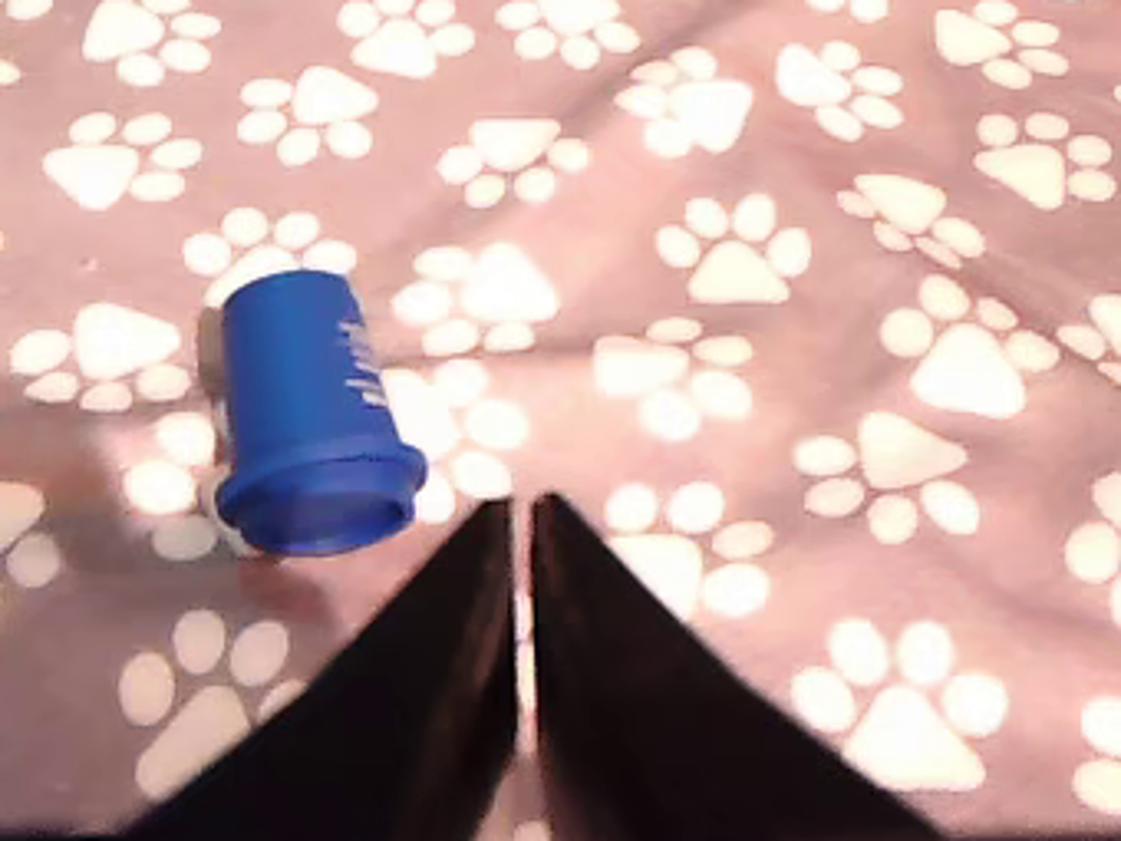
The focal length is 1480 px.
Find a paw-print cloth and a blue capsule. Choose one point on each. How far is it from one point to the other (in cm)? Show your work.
Paw-print cloth: at (974, 265), depth ≈ 32.0 cm
Blue capsule: at (308, 407), depth ≈ 24.4 cm
Gap across the image ≈ 13.7 cm
Depth gap = 32.0 − 24.4 = 7.6 cm
Distance = √(gap across the image² + depth gap²) = √(13.7² + 7.6²) = 15.7 cm
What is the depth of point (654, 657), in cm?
9.7
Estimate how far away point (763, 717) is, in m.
0.089
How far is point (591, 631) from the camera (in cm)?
10.1
